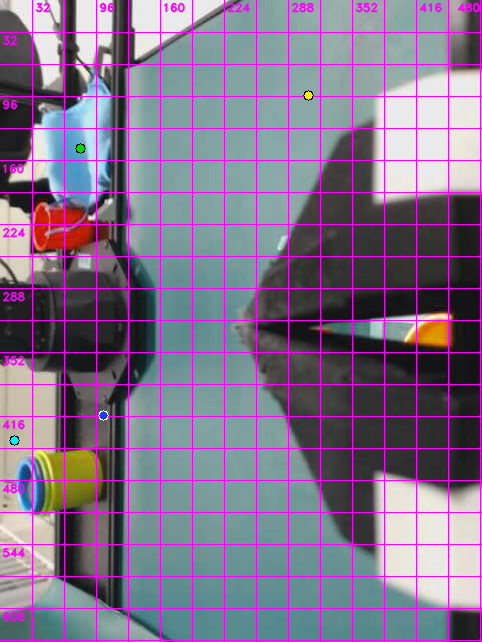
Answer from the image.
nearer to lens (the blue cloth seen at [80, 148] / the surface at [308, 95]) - The surface at [308, 95]
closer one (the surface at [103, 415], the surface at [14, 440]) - The surface at [103, 415]
